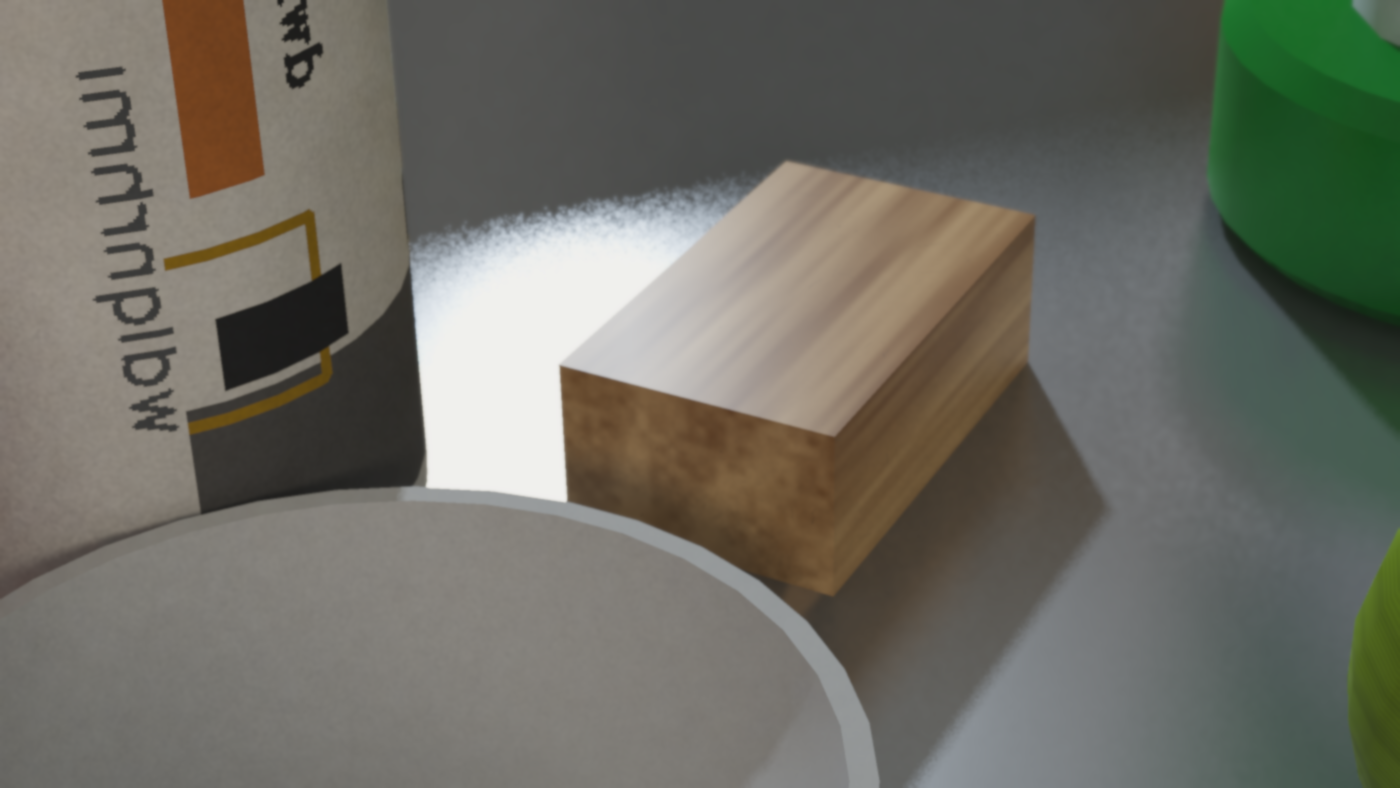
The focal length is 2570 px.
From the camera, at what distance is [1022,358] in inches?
14.58

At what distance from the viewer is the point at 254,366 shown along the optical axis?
298mm

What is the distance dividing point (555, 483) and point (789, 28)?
157 mm

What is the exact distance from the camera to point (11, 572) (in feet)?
1.001

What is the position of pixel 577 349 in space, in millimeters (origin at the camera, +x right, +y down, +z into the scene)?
(-16, -6, 331)

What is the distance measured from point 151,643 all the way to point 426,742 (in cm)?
3.4

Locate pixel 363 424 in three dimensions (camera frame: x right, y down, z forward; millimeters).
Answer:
(-41, 4, 315)

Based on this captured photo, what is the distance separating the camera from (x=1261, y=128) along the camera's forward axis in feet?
1.257

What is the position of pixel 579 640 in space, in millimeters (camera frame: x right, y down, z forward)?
(-14, 28, 296)

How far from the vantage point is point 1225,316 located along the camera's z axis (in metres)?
0.383

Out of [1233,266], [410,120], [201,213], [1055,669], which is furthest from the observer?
[410,120]

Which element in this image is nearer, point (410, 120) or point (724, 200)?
point (724, 200)

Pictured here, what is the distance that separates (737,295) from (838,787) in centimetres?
9.9

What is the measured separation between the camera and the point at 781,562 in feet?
1.070

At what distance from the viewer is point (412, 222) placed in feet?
1.361

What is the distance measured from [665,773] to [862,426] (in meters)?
0.058

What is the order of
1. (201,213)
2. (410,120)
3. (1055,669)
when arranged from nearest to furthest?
(201,213), (1055,669), (410,120)

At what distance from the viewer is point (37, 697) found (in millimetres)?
285

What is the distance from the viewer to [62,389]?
291mm

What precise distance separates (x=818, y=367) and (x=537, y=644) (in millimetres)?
55

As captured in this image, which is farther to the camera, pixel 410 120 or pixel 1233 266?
pixel 410 120

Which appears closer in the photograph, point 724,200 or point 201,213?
point 201,213

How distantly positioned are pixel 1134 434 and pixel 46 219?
0.154 m
